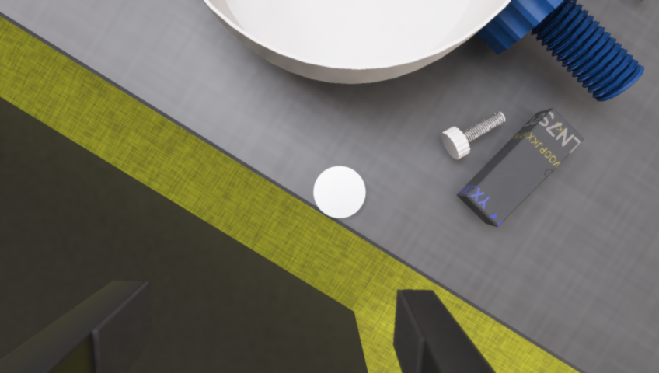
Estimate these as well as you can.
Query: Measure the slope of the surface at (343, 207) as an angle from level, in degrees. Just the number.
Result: 0
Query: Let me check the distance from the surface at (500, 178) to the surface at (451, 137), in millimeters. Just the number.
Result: 29
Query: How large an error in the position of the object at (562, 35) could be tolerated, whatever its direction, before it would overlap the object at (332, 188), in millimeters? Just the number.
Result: 80
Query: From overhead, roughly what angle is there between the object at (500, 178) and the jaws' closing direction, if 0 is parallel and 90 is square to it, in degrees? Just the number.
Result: 48
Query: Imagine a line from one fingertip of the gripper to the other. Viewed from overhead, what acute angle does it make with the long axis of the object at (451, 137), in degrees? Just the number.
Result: 32
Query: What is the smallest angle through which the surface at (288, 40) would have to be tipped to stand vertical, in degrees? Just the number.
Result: 90
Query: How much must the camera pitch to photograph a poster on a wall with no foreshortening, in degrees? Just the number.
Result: 88
